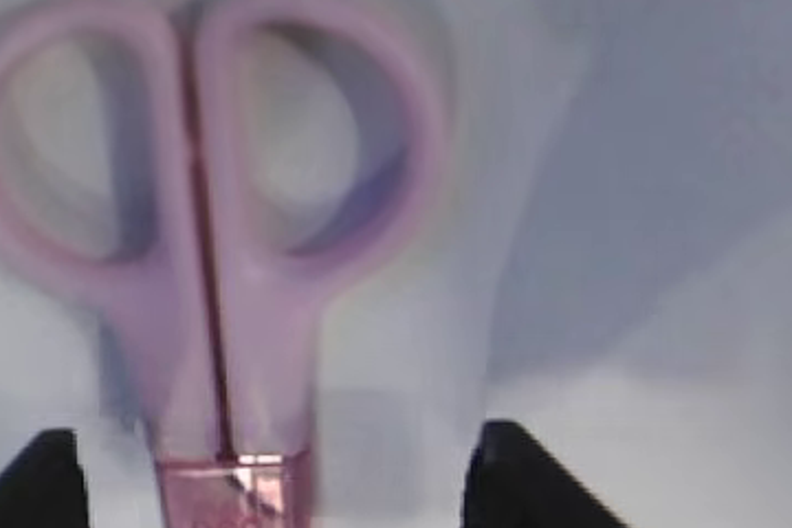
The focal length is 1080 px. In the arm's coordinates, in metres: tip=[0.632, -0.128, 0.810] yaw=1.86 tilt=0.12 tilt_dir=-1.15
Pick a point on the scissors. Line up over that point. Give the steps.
Scissors: at (205, 295)
Spot straight below the gripper: (274, 425)
Offset right in the image ≈ -0.008 m
Offset up in the image ≈ 0.016 m
Image right, in the arm's axes = (cos(yaw), sin(yaw)) = (cos(1.86), sin(1.86)) = (-0.285, 0.958)
Image up, in the arm's axes = (-sin(yaw), cos(yaw)) = (-0.958, -0.285)
Move = offset right × image right + offset up × image up = -0.008 × (-0.285, 0.958) + 0.016 × (-0.958, -0.285) = (-0.013, -0.012) m
Target = tip + move = (0.632, -0.128) + (-0.013, -0.012) = (0.619, -0.140) m
Length of the move = √((-0.013)² + (-0.012)²) = 0.018 m
Lined up before the move (within 0.02 m)? 0.018 < 0.02, so yes
